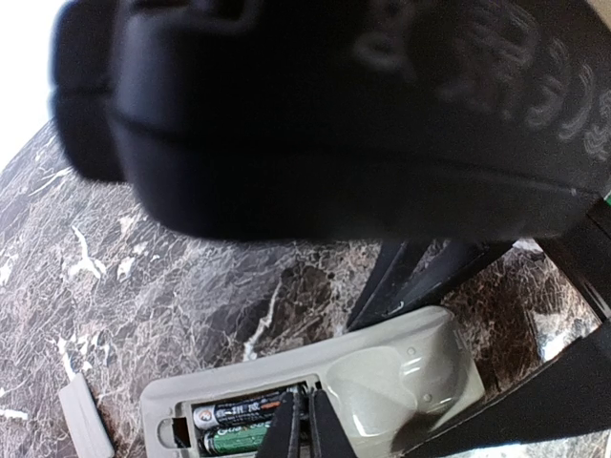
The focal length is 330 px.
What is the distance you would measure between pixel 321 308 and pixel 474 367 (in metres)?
0.07

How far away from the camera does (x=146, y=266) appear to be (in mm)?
175

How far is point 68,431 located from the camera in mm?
125

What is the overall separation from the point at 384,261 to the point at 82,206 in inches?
9.25

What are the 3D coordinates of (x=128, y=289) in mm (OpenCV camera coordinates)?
(-96, 34, 169)

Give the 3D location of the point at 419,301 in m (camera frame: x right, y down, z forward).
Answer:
(0.047, 0.027, 0.119)

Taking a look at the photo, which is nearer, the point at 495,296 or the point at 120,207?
the point at 495,296

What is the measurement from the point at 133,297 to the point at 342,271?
0.12 meters

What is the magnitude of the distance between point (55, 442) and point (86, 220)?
0.514ft

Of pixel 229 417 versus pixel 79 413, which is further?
pixel 79 413

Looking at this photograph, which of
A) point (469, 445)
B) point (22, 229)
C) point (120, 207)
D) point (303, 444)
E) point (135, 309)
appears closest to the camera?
point (469, 445)

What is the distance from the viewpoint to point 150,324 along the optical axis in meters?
0.15

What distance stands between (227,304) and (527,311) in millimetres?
138

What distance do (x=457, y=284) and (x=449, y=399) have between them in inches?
1.72

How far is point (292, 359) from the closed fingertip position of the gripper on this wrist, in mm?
20

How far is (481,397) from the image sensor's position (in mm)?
94

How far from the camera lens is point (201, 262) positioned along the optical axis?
6.62 inches

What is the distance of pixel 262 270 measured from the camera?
0.517 ft

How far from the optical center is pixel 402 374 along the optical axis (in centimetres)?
10.1

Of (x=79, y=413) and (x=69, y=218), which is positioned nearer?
(x=79, y=413)

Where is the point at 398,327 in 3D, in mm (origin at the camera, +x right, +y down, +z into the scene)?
(37, 35, 112)

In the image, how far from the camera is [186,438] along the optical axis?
10.1cm

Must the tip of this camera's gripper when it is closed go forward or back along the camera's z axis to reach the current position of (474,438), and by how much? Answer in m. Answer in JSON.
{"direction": "back", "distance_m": 0.031}

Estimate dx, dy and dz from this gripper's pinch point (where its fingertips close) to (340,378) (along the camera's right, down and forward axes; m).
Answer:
(0.012, -0.004, 0.010)

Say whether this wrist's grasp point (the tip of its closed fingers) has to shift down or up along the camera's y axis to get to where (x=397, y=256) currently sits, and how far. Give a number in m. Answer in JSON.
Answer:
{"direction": "up", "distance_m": 0.046}

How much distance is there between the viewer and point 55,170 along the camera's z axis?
0.27m

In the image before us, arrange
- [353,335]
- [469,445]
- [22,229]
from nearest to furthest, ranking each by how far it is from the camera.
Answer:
1. [469,445]
2. [353,335]
3. [22,229]
